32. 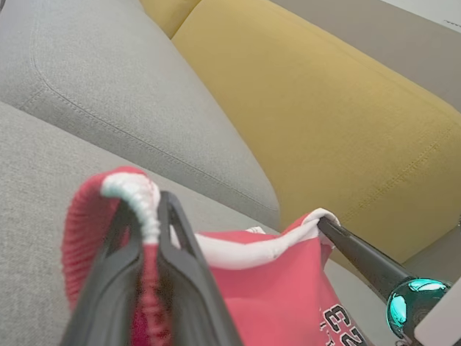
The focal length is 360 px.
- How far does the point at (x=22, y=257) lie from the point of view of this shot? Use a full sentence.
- Along the camera's viewing axis, the point at (x=22, y=257) is 5.6 in out.
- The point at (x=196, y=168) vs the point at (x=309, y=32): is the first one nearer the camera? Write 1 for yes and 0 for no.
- 1
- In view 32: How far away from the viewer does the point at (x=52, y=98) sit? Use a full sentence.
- The point at (x=52, y=98) is at a depth of 15.8 in.
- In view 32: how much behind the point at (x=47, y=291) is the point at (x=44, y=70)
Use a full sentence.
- Taking the point at (x=47, y=291) as the reference, the point at (x=44, y=70) is farther away by 11.0 in.
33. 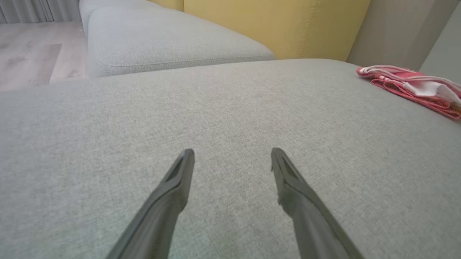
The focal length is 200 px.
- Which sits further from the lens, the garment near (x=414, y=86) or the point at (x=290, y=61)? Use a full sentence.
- Comparing the garment near (x=414, y=86) and the point at (x=290, y=61), the more distant object is the point at (x=290, y=61).
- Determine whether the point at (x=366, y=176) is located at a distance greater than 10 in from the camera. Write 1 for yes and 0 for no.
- 0
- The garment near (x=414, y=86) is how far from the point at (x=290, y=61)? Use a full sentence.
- Measured in 3D, the distance from the point at (x=290, y=61) to the garment near (x=414, y=86) is 9.2 in.
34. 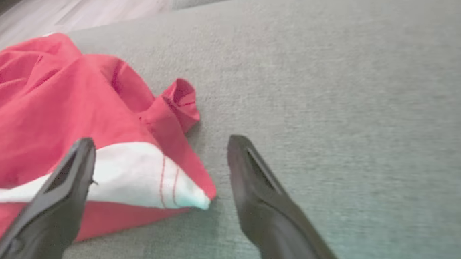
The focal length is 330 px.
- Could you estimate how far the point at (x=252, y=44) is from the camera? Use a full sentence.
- The point at (x=252, y=44) appears at a camera distance of 10.0 in.
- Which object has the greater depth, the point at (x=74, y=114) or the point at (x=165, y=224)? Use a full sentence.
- For the point at (x=74, y=114) versus the point at (x=165, y=224), the deeper object is the point at (x=74, y=114).
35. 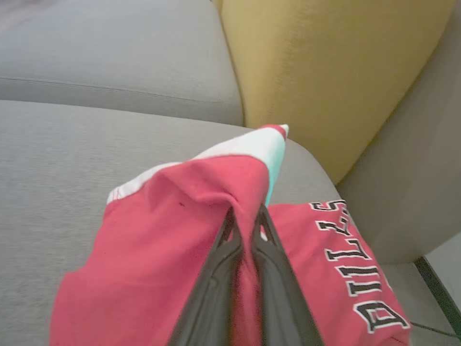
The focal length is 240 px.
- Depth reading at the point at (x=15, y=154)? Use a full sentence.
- Measured from the camera, the point at (x=15, y=154) is 9.9 in away.
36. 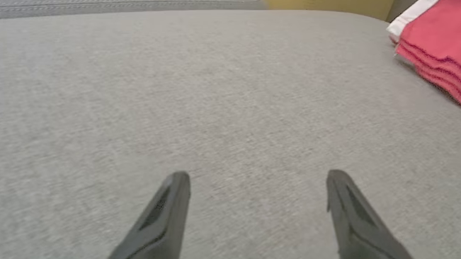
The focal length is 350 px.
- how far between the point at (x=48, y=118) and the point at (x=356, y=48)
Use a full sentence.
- The 3D distance between the point at (x=48, y=118) and the point at (x=356, y=48) comes to 11.8 in.
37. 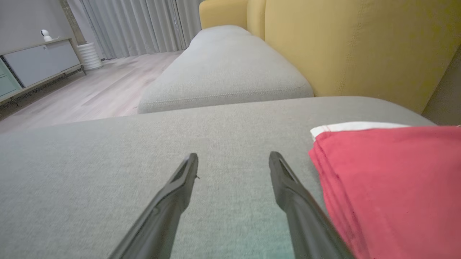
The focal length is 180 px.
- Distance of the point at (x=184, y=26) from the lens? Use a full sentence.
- The estimated depth of the point at (x=184, y=26) from the camera is 121.1 in.
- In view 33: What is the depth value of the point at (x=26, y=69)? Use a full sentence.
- The estimated depth of the point at (x=26, y=69) from the camera is 46.9 in.
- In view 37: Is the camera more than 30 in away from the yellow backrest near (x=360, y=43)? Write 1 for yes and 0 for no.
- 0
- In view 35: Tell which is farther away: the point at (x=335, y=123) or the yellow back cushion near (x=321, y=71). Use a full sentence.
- Of the point at (x=335, y=123) and the yellow back cushion near (x=321, y=71), the more remote from the camera is the point at (x=335, y=123).
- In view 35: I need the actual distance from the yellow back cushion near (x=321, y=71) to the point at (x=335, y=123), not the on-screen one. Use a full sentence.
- The distance from the yellow back cushion near (x=321, y=71) to the point at (x=335, y=123) is 4.7 in.
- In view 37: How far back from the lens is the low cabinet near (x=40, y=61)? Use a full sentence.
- Seen from the camera, the low cabinet near (x=40, y=61) lies at a depth of 70.7 in.
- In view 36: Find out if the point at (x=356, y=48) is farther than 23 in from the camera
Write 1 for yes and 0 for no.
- 0
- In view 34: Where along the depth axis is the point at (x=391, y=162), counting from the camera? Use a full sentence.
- The estimated depth of the point at (x=391, y=162) from the camera is 6.3 in.
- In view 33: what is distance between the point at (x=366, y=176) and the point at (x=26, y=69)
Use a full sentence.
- Going straight from the point at (x=366, y=176) to the point at (x=26, y=69) covers 70.9 in.
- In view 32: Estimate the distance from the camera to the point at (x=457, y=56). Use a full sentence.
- The camera depth at the point at (x=457, y=56) is 41.3 in.
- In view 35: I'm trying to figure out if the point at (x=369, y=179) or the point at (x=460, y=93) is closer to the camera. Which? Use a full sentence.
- Looking at the point at (x=369, y=179) and the point at (x=460, y=93), what sits nearer the lens is the point at (x=460, y=93).
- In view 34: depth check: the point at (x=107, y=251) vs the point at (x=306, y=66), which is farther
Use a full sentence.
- Of the point at (x=107, y=251) and the point at (x=306, y=66), the more distant from the viewpoint is the point at (x=306, y=66).
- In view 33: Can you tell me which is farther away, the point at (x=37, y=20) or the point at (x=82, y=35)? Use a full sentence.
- Checking the point at (x=37, y=20) against the point at (x=82, y=35), the farther from the camera turns out to be the point at (x=37, y=20).
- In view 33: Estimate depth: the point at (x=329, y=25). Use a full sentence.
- The point at (x=329, y=25) has a depth from the camera of 25.0 in.
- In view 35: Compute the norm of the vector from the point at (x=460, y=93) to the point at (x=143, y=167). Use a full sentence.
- A string stretched from the point at (x=460, y=93) to the point at (x=143, y=167) would measure 21.8 in.
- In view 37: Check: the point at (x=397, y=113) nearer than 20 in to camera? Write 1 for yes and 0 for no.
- 1
